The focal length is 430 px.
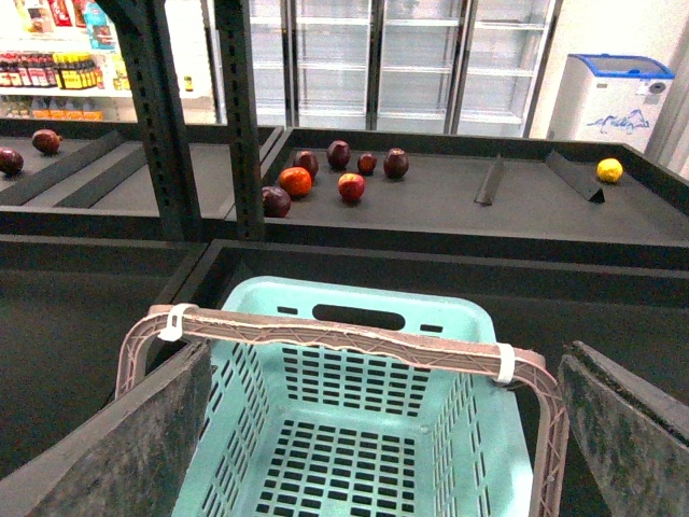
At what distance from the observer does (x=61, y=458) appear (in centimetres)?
6.4

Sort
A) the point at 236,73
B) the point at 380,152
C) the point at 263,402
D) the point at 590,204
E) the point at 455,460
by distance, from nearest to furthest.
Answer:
the point at 455,460 → the point at 263,402 → the point at 236,73 → the point at 590,204 → the point at 380,152

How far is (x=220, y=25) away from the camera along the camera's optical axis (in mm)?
634

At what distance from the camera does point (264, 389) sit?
53.8 centimetres

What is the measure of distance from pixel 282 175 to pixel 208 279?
0.54 m

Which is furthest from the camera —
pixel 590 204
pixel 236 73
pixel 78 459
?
pixel 590 204

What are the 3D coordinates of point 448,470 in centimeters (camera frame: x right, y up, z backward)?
(11.0, -21.8, -45.1)

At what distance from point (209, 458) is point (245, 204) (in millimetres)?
485

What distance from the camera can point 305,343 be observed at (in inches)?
10.50

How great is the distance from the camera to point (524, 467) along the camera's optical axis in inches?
12.11

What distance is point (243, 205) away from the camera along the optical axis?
800mm

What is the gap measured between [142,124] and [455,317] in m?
0.60

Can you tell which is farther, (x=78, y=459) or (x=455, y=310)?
(x=455, y=310)

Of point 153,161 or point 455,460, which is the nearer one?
point 455,460

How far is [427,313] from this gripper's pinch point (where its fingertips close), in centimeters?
37.9

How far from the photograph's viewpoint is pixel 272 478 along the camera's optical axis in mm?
491

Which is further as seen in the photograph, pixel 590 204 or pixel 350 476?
pixel 590 204

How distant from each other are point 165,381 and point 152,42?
733 millimetres

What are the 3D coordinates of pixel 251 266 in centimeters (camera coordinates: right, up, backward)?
(-17.8, -0.5, -82.5)

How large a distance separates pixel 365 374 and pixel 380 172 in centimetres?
98.2

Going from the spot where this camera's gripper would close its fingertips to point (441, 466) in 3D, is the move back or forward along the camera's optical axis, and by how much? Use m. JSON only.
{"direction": "forward", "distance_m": 0.372}

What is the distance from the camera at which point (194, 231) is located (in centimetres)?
86.0

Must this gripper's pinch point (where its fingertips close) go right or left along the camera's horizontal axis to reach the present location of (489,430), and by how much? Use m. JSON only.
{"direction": "right", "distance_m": 0.114}

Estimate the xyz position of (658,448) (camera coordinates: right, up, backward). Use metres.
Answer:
(0.053, -0.031, -0.072)

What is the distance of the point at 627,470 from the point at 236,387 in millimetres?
434

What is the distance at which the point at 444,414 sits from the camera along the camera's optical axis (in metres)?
0.51

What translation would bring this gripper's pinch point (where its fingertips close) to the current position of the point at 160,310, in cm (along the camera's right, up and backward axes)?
(-13.2, -1.0, -18.6)
